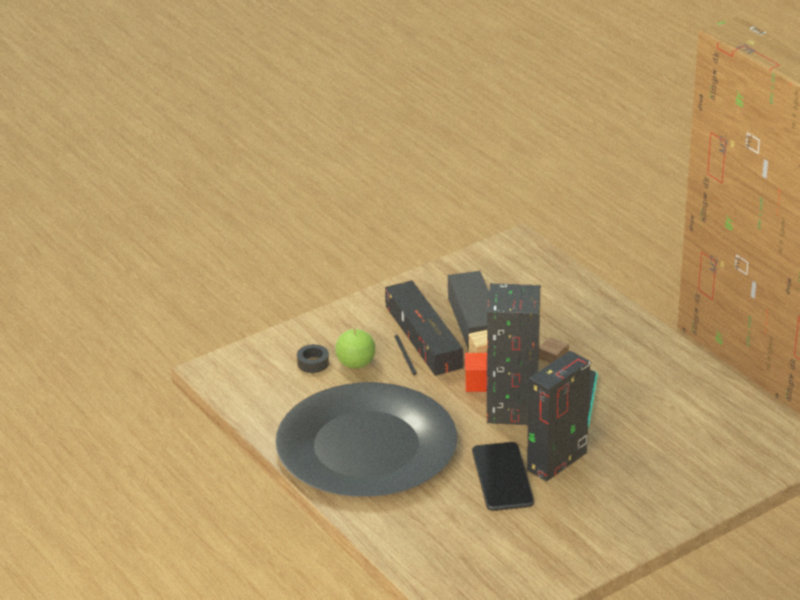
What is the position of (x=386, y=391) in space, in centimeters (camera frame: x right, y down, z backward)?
(-2.0, 13.8, -313.8)

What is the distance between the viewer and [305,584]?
4.00 m

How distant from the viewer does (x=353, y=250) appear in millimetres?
4948

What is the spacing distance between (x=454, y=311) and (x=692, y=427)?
455 millimetres

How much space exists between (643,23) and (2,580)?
269.4 centimetres

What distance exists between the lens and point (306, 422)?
3.08m

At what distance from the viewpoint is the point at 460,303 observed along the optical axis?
10.717 feet

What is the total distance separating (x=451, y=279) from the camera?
3321 millimetres

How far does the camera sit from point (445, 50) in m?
5.76

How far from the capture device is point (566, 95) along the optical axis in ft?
18.17

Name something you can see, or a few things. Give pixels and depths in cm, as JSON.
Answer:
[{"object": "plate", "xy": [366, 439], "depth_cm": 306.0}]

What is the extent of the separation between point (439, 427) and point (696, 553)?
1158mm

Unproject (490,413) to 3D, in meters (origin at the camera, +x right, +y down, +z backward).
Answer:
(0.134, 0.168, -3.079)

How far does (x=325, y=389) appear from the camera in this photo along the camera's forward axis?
3141 millimetres

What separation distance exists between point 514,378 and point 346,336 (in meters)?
0.29

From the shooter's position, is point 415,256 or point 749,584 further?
point 415,256

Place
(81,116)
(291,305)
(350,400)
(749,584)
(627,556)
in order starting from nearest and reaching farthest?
(627,556) < (350,400) < (749,584) < (291,305) < (81,116)
